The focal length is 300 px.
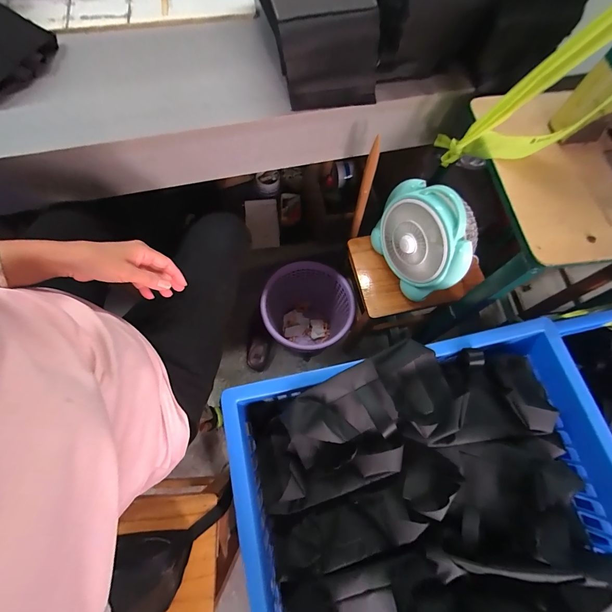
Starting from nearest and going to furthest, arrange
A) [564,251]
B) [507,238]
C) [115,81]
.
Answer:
[564,251]
[115,81]
[507,238]

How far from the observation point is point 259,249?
1045 millimetres

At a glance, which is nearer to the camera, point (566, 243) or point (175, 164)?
point (566, 243)

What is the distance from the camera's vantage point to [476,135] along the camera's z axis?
0.515 m

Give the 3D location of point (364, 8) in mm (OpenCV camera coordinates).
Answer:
(89, -450, 460)

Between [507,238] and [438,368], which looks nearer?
[438,368]

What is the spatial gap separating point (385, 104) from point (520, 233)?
32.7 cm

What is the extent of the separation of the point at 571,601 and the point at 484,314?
771 millimetres

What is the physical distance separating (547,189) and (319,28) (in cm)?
44.3

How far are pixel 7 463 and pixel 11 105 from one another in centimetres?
64.2

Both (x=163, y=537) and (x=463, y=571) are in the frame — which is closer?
(x=463, y=571)

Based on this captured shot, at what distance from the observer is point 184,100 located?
59.7 centimetres

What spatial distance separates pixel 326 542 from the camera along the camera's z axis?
1.727 ft

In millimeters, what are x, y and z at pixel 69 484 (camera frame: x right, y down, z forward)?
(-149, 113, 193)

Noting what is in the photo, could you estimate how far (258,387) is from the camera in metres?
0.521

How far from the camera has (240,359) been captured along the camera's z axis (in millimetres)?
1128

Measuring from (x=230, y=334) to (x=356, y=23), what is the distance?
0.892 m

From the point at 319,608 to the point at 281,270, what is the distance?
76.8 cm

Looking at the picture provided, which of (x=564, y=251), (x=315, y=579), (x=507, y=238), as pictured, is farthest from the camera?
(x=507, y=238)

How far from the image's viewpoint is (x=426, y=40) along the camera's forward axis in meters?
0.543

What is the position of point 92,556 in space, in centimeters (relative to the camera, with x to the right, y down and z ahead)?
(-13.5, 15.9, 19.3)

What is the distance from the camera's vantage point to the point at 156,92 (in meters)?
0.589

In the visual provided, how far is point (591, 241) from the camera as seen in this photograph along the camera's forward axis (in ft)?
1.513
